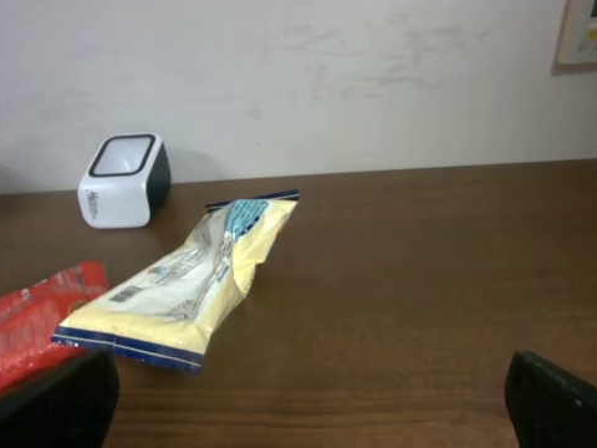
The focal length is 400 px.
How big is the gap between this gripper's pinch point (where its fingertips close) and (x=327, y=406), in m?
0.21

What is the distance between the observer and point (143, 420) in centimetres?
28.3

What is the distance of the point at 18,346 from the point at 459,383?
331 millimetres

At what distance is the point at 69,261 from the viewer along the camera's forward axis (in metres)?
0.47

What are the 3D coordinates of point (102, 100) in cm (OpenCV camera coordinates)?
(-28.5, -18.0, 59.2)

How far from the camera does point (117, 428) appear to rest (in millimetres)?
278

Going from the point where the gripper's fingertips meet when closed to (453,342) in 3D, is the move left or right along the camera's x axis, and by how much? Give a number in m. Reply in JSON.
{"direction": "right", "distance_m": 0.121}

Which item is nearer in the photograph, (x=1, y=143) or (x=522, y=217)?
(x=522, y=217)

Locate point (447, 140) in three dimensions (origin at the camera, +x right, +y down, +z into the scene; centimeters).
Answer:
(22.7, -12.8, 60.7)

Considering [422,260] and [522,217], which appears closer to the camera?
[422,260]

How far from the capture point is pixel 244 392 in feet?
0.96

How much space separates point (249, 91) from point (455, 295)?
39.7 centimetres

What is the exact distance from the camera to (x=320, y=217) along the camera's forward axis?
51.5 centimetres

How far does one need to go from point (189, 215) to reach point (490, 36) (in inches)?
18.59

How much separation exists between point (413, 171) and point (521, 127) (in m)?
0.17

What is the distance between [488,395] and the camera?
10.78 inches

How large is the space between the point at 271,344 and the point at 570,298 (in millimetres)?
266

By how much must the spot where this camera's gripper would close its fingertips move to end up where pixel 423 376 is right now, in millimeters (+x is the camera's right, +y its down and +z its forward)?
(89, 77, 197)

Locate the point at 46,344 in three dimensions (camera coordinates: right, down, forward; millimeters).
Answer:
(-194, 93, 315)

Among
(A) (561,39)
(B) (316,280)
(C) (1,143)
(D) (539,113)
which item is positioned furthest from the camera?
(C) (1,143)

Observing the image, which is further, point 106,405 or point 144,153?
point 144,153

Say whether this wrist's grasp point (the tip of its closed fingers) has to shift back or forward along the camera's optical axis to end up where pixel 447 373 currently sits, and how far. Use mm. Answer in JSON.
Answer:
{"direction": "forward", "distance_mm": 197}

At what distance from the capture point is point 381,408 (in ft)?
0.90

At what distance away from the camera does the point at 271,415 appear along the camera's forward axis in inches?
10.90

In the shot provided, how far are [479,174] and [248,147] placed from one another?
13.81 inches

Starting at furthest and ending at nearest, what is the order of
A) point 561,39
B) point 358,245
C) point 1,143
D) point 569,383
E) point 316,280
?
point 1,143, point 561,39, point 358,245, point 316,280, point 569,383

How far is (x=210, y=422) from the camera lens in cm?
27.6
